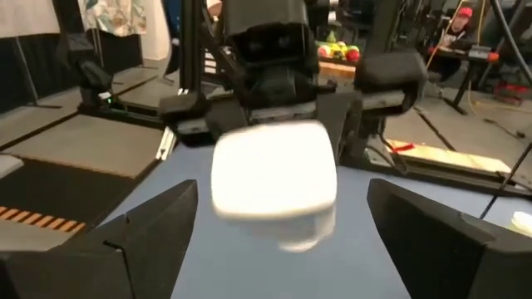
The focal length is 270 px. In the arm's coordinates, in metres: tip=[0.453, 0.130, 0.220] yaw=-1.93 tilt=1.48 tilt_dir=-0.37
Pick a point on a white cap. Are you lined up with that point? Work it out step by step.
White cap: pixel (274, 167)
Going straight down, the gripper lands at: (290, 194)
Error right in the picture ≈ -0.007 m
Error up in the picture ≈ 0.010 m
Picture right, in the arm's axes = (cos(yaw), sin(yaw)) = (cos(-1.93), sin(-1.93)) = (-0.352, -0.936)
Picture up, in the arm's axes = (-sin(yaw), cos(yaw)) = (0.936, -0.352)
Move = error right * picture right + error up * picture up = -0.007 * (-0.352, -0.936) + 0.010 * (0.936, -0.352) = (0.012, 0.003) m
New position = tip + move = (0.453, 0.130) + (0.012, 0.003) = (0.465, 0.133) m
Distance to move = sqrt(0.012^2 + 0.003^2) = 0.012 m
Lined up (within 0.02 m)? 0.012 < 0.02, so yes
